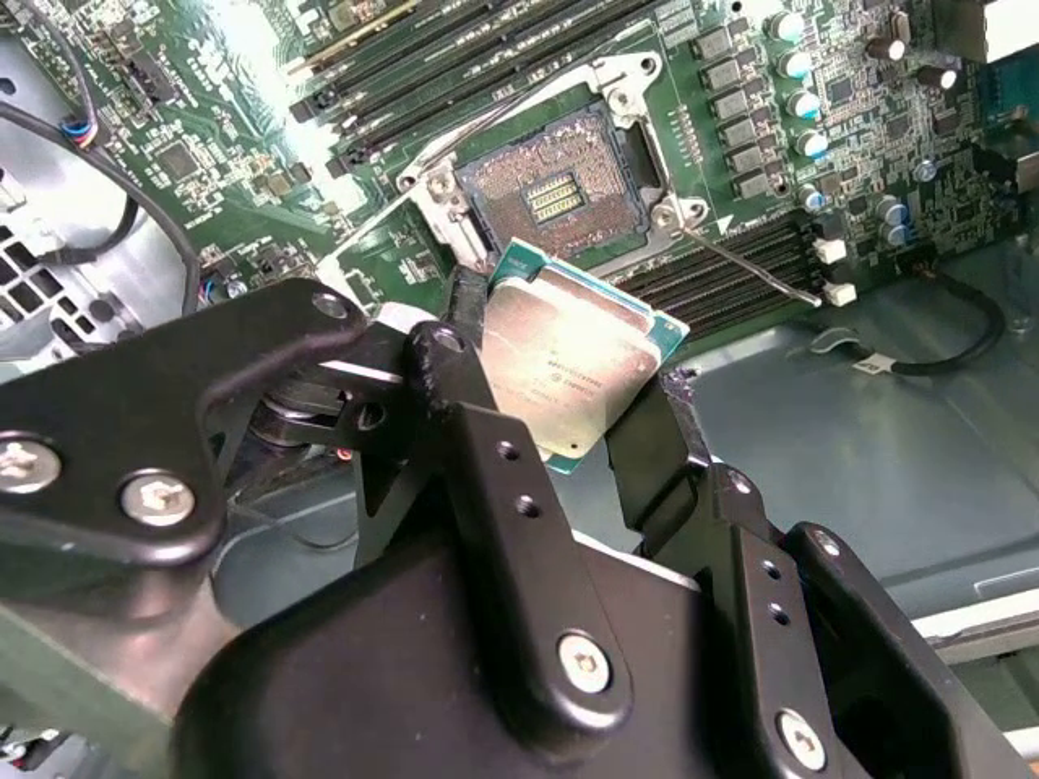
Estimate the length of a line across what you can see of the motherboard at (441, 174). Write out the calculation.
Actual size ≈ 31.9 cm
Edge pixels: (132, 174), (981, 174)
Apparent size = 981 − 132 = 849 px
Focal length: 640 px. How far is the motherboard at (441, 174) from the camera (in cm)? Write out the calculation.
Distance from the camera = focal length × actual size ÷ apparent size = 640 × 31.9 ÷ 849 = 24.0 cm
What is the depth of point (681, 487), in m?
0.125
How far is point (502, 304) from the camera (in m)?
0.140
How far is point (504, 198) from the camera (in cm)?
24.2
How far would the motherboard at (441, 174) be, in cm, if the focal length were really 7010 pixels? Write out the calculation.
Distance from the camera = focal length × actual size ÷ apparent size = 7010 × 31.9 ÷ 849 = 263.4 cm
